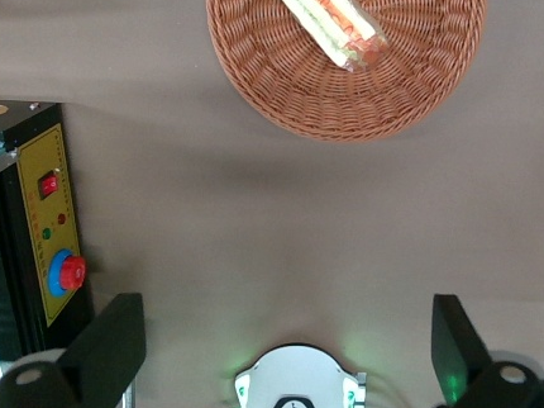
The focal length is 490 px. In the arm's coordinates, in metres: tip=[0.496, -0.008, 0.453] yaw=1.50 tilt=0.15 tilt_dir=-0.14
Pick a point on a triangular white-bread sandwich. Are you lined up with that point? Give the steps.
Triangular white-bread sandwich: at (348, 36)
Spot straight below the gripper: (319, 73)
Offset right in the image ≈ 0.030 m
Offset up in the image ≈ 0.053 m
Image right, in the arm's axes = (cos(yaw), sin(yaw)) = (cos(1.50), sin(1.50)) = (0.071, 0.997)
Image up, in the arm's axes = (-sin(yaw), cos(yaw)) = (-0.997, 0.071)
Move = offset right × image right + offset up × image up = 0.030 × (0.071, 0.997) + 0.053 × (-0.997, 0.071) = (-0.051, 0.034) m
New position = tip + move = (0.496, -0.008) + (-0.051, 0.034) = (0.445, 0.026) m
Distance to move = √((-0.051)² + 0.034²) = 0.061 m
Lined up (within 0.02 m)? 0.061 ≥ 0.02, so no
